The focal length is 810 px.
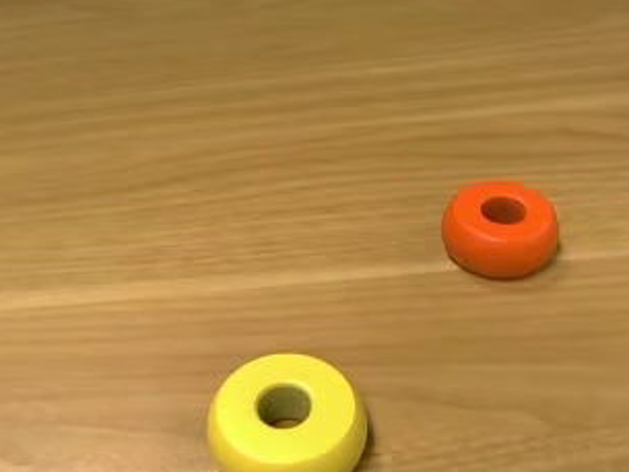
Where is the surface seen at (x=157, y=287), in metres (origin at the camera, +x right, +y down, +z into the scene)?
(-0.061, 0.020, 0.309)

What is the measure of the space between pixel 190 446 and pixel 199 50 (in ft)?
0.894

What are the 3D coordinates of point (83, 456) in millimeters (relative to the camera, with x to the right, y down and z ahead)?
(-73, 70, 249)

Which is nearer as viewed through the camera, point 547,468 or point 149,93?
point 547,468

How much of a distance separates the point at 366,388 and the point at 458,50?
9.62 inches

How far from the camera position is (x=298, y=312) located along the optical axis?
0.297 m

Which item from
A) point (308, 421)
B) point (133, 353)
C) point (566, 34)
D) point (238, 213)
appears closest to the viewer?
point (308, 421)

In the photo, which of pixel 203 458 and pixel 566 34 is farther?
pixel 566 34

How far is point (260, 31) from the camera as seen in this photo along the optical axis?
0.477 meters

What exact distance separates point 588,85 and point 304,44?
0.154m

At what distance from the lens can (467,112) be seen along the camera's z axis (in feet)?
1.315

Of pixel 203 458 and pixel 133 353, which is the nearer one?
pixel 203 458

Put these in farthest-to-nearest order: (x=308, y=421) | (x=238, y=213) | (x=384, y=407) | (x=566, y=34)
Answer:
(x=566, y=34) > (x=238, y=213) > (x=384, y=407) > (x=308, y=421)

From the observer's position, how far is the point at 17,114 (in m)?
0.414

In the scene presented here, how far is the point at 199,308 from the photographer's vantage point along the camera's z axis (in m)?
0.300

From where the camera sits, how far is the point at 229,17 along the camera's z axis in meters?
0.493

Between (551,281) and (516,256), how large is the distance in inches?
0.79

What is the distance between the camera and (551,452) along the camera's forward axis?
24.7 centimetres

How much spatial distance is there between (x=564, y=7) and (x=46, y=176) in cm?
31.3

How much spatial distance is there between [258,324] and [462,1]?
290 millimetres

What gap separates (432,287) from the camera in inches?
12.04

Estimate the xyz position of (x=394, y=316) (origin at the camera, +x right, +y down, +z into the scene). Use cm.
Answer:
(2.9, 2.9, 29.4)

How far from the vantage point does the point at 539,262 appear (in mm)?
303
